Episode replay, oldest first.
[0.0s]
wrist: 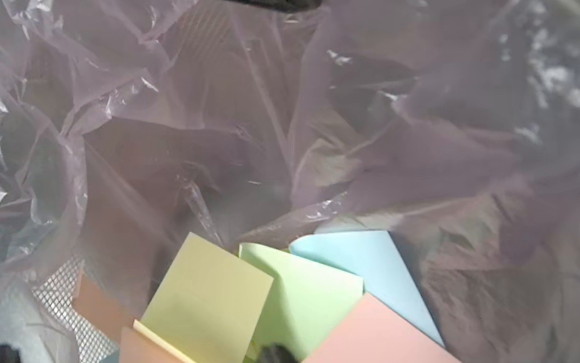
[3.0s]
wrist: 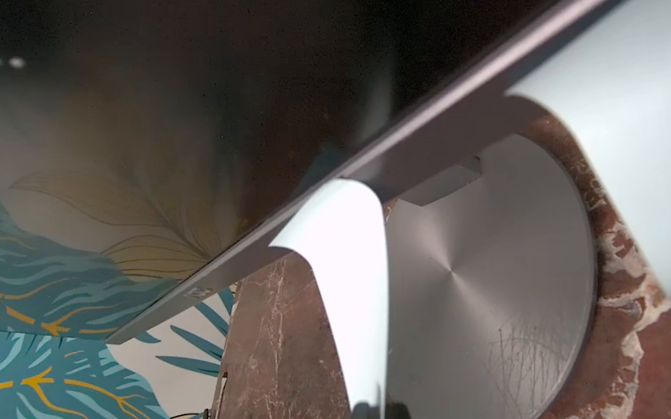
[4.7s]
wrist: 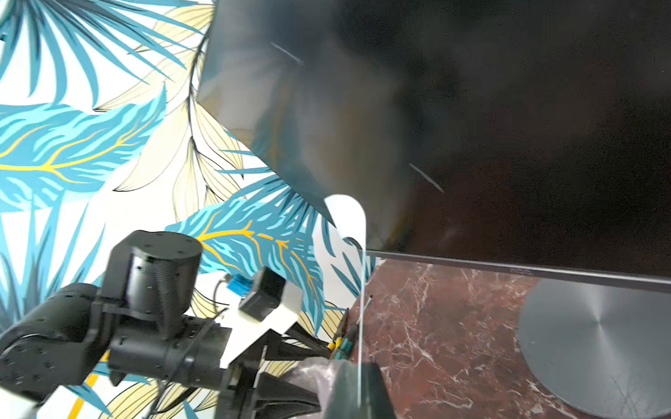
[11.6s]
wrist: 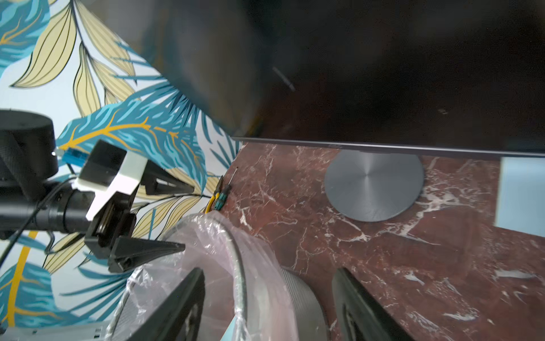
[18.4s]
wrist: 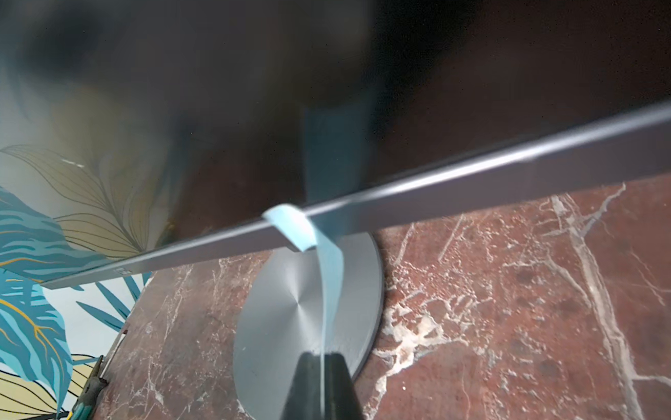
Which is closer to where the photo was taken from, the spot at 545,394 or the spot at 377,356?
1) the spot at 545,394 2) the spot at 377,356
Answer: 1
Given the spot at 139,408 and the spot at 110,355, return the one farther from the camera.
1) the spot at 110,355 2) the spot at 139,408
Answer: 1
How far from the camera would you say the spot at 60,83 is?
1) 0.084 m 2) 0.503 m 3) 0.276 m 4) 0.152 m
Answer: 1
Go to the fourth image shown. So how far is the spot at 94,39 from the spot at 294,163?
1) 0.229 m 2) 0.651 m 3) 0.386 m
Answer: 2
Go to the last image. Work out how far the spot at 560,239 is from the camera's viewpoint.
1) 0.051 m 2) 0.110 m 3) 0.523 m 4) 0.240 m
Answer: 4
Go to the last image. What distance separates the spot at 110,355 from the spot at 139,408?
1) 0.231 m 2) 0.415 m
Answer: 1
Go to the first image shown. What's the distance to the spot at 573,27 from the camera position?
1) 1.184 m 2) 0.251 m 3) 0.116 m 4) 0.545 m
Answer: 3
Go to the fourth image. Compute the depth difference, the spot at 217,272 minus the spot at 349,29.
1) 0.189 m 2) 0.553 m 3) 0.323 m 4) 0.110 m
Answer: 1
